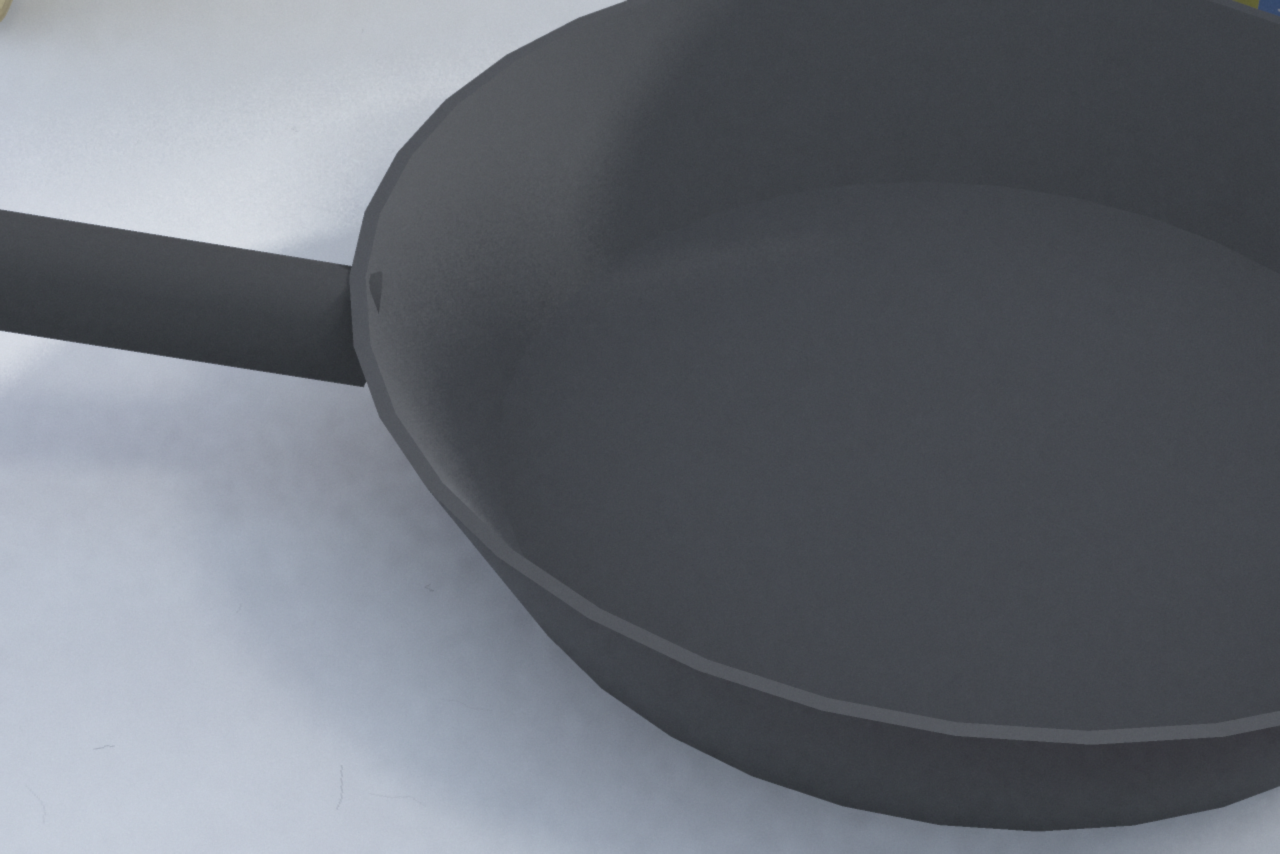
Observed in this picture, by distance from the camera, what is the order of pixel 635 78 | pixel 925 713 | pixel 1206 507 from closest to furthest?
1. pixel 925 713
2. pixel 1206 507
3. pixel 635 78

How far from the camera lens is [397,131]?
666 millimetres

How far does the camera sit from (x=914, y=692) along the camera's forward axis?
20.67 inches

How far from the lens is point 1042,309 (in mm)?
614

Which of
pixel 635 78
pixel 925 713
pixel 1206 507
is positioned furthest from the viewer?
pixel 635 78

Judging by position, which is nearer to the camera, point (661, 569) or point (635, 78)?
point (661, 569)

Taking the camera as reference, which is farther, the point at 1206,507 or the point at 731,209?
the point at 731,209

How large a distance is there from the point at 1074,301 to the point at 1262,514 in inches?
2.85

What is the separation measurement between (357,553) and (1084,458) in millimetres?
142

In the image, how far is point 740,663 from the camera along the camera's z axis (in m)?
0.53

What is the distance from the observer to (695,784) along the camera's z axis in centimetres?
51.2

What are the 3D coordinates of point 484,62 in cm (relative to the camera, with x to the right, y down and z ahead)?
(-3.6, -8.4, 68.9)

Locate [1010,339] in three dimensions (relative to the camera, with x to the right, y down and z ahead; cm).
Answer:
(7.5, -1.8, 60.6)

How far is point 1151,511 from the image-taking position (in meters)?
0.56

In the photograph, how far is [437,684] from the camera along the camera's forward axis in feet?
1.74

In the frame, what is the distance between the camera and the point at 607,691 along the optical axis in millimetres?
527

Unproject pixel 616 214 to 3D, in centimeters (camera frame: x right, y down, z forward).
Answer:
(-0.5, -4.5, 62.3)

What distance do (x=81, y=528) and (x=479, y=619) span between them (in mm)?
79

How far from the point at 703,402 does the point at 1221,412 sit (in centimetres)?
10.3

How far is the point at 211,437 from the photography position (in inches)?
22.85

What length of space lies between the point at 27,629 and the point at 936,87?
23.4 centimetres

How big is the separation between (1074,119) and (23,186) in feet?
0.75
